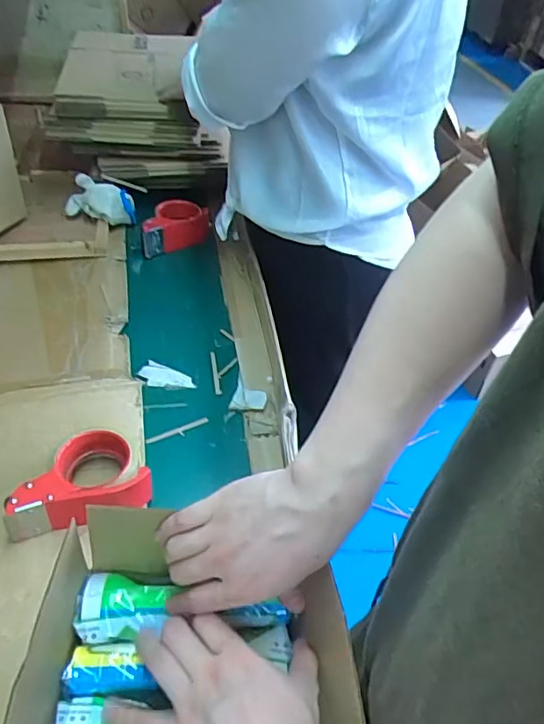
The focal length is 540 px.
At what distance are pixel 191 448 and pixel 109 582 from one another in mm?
265

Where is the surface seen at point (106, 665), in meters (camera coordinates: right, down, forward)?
(-0.122, 0.224, 0.399)

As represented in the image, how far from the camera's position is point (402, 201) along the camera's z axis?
0.774 meters

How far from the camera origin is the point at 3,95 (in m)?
1.431

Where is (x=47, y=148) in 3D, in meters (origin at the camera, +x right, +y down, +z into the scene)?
(-0.536, -0.511, 1.294)

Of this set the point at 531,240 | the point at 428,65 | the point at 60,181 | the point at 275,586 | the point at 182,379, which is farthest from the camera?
the point at 60,181

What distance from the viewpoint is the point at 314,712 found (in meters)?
0.338

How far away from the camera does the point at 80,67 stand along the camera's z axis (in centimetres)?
115.4

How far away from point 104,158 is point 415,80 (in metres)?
0.608

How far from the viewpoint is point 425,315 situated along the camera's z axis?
31.8 cm

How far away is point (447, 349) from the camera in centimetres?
32.1

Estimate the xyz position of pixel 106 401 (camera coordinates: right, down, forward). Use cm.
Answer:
(-21.9, 5.3, 71.7)

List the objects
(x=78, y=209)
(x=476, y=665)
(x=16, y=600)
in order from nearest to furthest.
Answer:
(x=476, y=665)
(x=16, y=600)
(x=78, y=209)

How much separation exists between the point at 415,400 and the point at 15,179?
0.979 meters

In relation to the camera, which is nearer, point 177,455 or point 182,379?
point 177,455

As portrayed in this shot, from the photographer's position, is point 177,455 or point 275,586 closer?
point 275,586

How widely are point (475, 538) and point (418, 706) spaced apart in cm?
8.2

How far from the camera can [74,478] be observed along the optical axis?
63.1 cm

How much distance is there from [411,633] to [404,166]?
0.631 meters

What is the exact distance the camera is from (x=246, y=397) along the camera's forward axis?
738 millimetres

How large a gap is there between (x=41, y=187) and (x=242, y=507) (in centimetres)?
102.0

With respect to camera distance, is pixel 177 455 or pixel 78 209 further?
pixel 78 209

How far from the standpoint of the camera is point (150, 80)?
1.171 m
